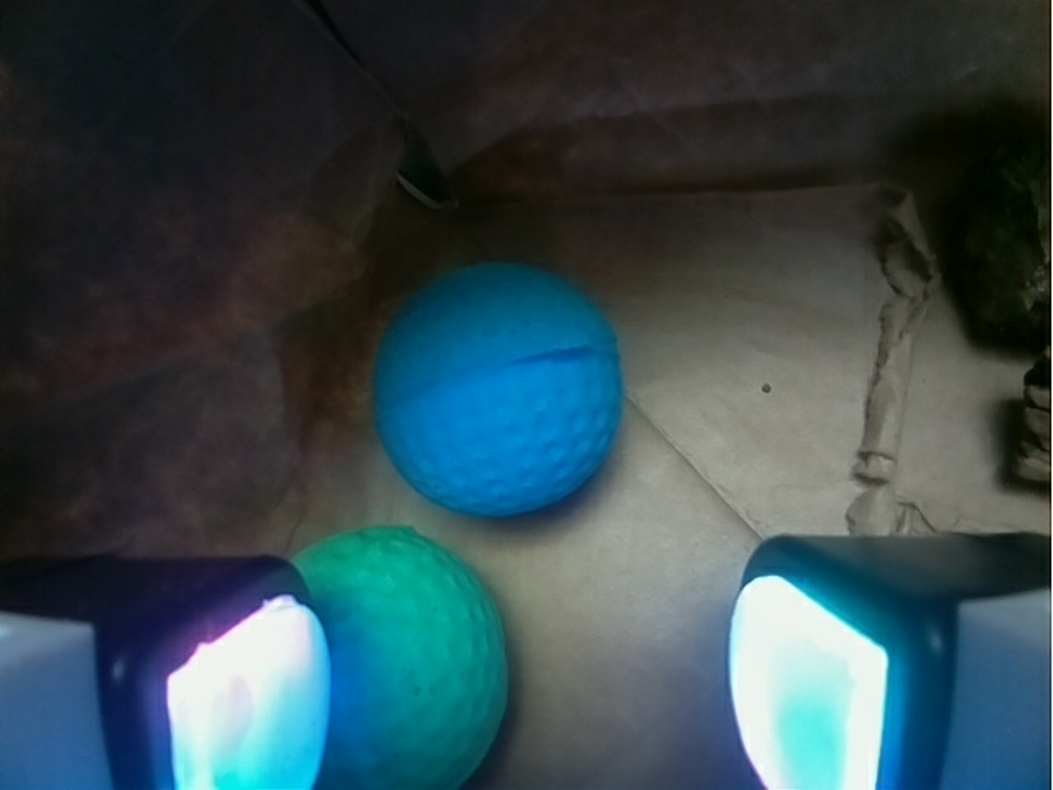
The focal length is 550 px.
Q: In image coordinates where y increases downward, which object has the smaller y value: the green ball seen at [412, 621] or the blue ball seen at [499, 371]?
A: The blue ball
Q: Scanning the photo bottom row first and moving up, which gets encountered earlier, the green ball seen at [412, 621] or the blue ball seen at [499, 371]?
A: The green ball
